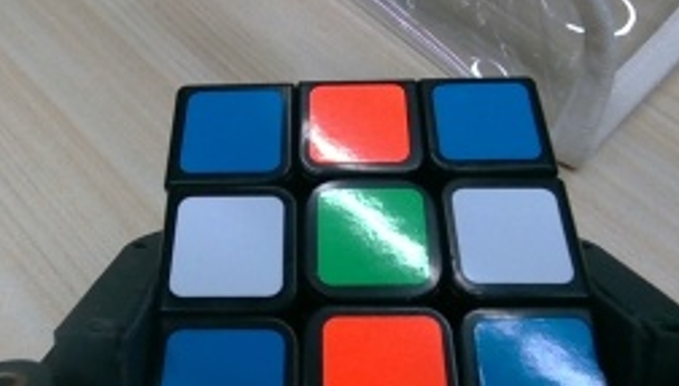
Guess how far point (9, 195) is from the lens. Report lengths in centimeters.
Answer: ~14.5 cm
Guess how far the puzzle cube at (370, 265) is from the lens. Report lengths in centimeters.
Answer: ~6.9 cm
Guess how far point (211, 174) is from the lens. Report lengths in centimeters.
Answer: ~7.5 cm
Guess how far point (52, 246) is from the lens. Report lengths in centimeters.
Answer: ~13.9 cm
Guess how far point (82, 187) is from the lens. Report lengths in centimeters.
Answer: ~14.7 cm
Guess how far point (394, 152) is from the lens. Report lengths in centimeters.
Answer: ~7.7 cm
